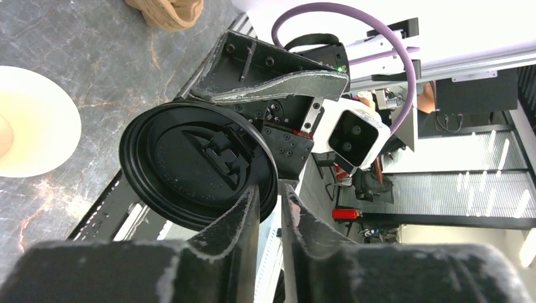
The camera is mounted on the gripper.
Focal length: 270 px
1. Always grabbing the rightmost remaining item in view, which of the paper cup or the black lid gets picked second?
the paper cup
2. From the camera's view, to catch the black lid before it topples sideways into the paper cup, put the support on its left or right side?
left
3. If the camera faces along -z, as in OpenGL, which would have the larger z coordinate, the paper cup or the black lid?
the black lid
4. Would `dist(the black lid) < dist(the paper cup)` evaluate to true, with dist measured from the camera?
yes
